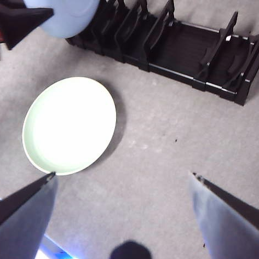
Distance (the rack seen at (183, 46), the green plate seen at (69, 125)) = 26.9 centimeters
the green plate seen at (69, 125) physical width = 19.8 centimeters
